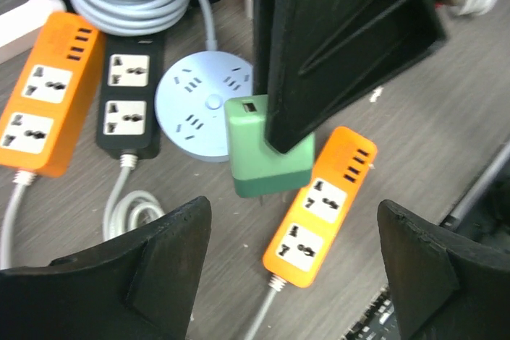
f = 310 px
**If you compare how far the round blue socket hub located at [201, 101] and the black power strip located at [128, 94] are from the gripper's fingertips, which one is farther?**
black power strip

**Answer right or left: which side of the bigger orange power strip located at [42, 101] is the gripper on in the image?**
right

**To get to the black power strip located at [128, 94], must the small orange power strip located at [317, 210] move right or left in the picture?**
left

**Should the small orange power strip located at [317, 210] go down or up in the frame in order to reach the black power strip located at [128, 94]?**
up

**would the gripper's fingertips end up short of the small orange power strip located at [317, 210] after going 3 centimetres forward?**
Yes.

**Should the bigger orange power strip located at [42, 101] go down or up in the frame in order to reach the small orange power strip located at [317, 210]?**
down

